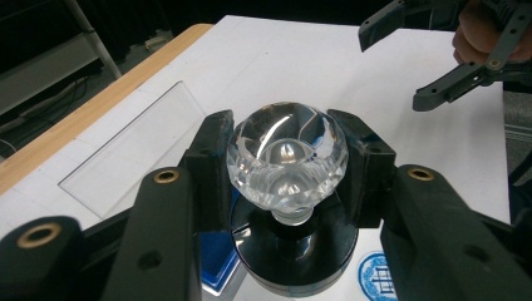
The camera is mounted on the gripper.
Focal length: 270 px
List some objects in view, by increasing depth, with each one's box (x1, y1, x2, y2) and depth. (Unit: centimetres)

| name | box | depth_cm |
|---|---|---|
| black round base | [231, 194, 358, 297] | 10.7 |
| blue round sticker | [358, 252, 398, 301] | 21.0 |
| clear acrylic sheet | [59, 82, 206, 219] | 22.2 |

